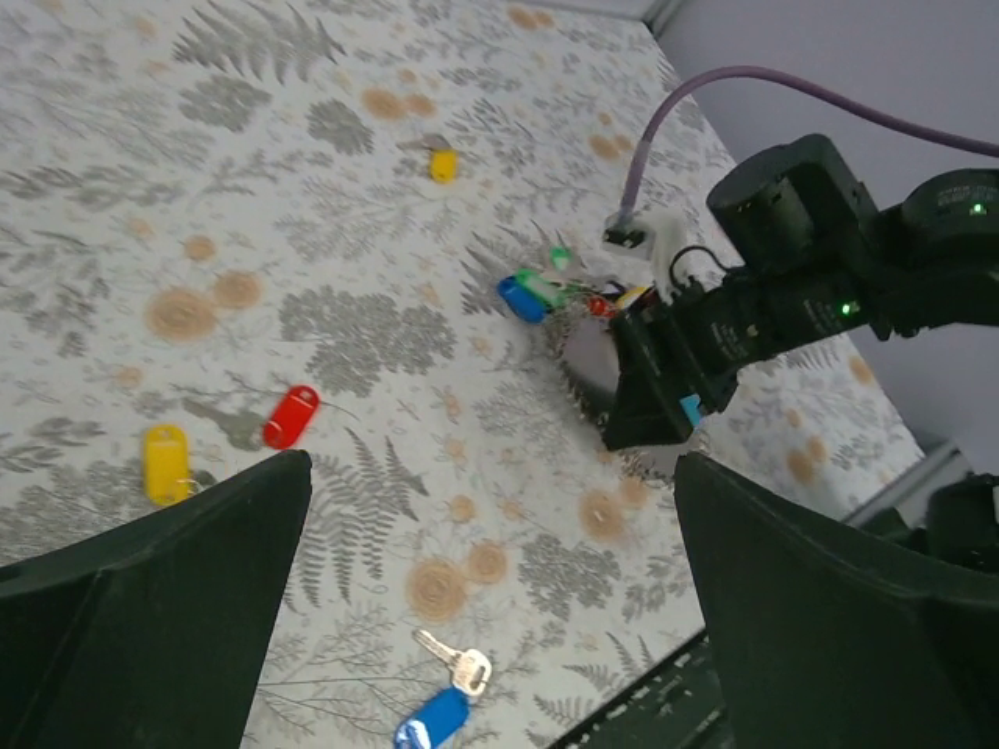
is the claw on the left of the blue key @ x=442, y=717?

no

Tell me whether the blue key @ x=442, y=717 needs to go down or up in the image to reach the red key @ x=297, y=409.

up

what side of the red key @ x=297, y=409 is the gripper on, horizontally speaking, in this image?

right

